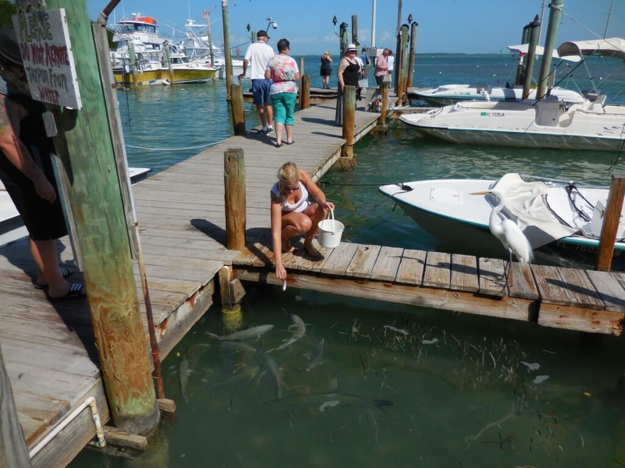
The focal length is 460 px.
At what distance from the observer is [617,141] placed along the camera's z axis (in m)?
11.9

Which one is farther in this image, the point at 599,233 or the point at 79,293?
the point at 599,233

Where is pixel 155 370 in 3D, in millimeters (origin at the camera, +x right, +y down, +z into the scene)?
(-1187, 1034, 3453)

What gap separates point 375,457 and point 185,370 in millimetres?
1838

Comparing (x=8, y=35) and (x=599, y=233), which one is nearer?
(x=8, y=35)

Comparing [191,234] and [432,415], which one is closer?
[432,415]

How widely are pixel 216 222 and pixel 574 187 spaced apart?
4.78 metres

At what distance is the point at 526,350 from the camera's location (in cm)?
450

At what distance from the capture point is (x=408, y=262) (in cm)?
466

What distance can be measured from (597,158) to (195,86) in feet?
94.2

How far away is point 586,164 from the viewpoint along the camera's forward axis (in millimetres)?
11797

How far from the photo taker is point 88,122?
7.86ft

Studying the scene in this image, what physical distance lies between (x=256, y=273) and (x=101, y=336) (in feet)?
6.54

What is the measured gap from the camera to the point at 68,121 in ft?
7.81

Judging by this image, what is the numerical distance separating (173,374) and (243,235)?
5.22 ft

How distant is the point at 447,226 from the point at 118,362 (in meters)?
4.35

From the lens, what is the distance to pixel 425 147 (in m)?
13.5

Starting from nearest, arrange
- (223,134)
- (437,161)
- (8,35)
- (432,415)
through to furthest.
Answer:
1. (8,35)
2. (432,415)
3. (437,161)
4. (223,134)

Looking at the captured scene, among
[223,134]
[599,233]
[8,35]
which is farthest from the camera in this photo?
[223,134]

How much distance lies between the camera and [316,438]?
3461 millimetres

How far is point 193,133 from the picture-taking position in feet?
52.6

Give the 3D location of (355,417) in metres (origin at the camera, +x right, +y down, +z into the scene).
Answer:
(0.34, 1.47, 3.65)

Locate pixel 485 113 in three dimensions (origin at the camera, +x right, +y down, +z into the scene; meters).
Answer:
(4.89, -3.41, 12.88)
